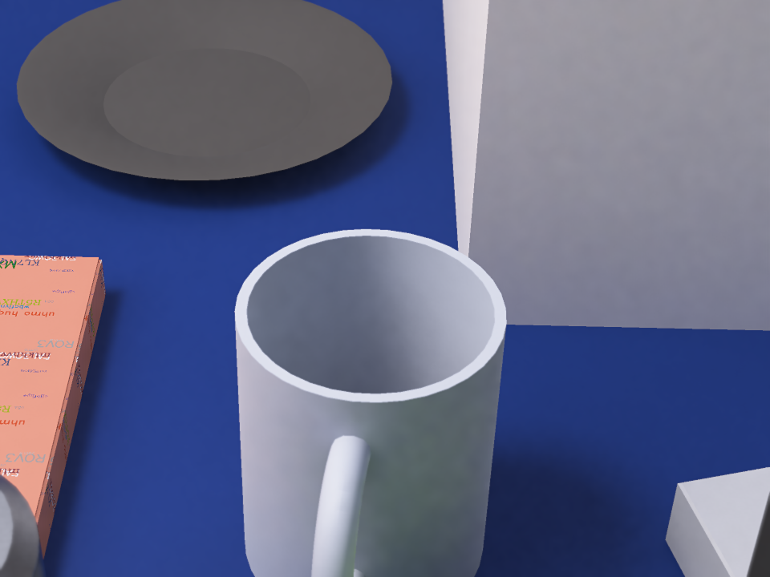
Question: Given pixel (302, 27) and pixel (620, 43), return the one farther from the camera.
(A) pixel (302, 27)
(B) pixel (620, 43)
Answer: (A) pixel (302, 27)

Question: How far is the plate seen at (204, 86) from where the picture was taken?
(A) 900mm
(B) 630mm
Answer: (B) 630mm

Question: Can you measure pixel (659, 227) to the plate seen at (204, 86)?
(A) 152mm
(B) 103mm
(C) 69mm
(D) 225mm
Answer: (D) 225mm

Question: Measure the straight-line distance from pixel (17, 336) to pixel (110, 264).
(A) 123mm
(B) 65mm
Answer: (B) 65mm

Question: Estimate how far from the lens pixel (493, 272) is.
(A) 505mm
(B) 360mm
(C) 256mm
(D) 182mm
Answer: (A) 505mm

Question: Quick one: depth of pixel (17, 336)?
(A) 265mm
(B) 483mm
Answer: (B) 483mm

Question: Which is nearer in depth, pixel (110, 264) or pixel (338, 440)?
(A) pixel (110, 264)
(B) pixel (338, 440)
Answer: (B) pixel (338, 440)

